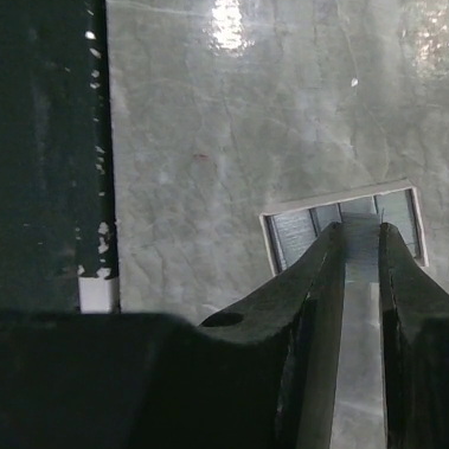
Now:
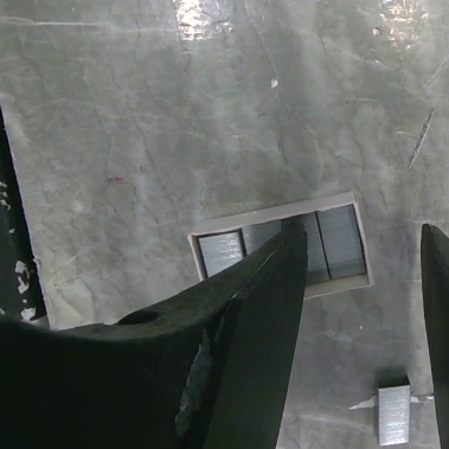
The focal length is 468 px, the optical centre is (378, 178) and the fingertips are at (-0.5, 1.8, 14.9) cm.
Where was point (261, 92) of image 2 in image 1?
[341, 90]
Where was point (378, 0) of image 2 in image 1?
out of view
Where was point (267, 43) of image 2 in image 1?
[352, 45]
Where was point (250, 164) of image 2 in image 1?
[323, 154]
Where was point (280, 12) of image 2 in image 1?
[367, 19]
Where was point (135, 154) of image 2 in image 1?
[221, 135]
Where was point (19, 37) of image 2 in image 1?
[136, 20]
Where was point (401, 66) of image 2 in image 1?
out of view
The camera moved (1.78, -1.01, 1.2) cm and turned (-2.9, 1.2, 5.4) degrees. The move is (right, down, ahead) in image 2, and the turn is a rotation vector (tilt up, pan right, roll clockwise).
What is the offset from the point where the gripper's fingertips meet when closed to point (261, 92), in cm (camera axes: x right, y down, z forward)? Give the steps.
Match in image 1: (341, 90)
Lens distortion: small
With the camera's turn undone = (341, 90) rotated by (2.9, -1.2, -5.4) degrees = (321, 69)
Parallax in x = 321 - 261 = 60 px
Pixels from centre = 321 - 378 = -57 px
Depth = (focal length · move right - pixels from centre · move ahead) / parallax = (468 · 1.78 - (-57) · 1.2) / 60 = (833.04 - (-68.4)) / 60 = 901.44 / 60 = 15.0 cm
Right of the camera = (x - centre x) · depth / focal length = (261 - 378) · 15.0 / 468 = -3.8 cm
Down from the camera = (y - centre y) · depth / focal length = (92 - 178) · 15.0 / 468 = -2.8 cm
From the fingertips = (right, down, depth) - fingertips = (-3.8, -2.8, 15.0) - (-0.5, 1.8, 14.9) = (-3.3, -4.6, 0.1) cm
Would closing now pinch that exact spot? no
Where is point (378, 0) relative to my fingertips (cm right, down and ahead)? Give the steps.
Match in image 1: out of view, so can't triangulate
Depth ≈ 14.4 cm
Right of the camera = (x - centre x) · depth / focal length = (378 - 378) · 14.4 / 468 = 0.0 cm
Down from the camera = (y - centre y) · depth / focal length = (0 - 178) · 14.4 / 468 = -5.5 cm
From the fingertips = (right, down, depth) - fingertips = (0.0, -5.5, 14.4) - (-0.5, 1.8, 14.9) = (0.5, -7.3, -0.5) cm
Would closing now pinch that exact spot? no
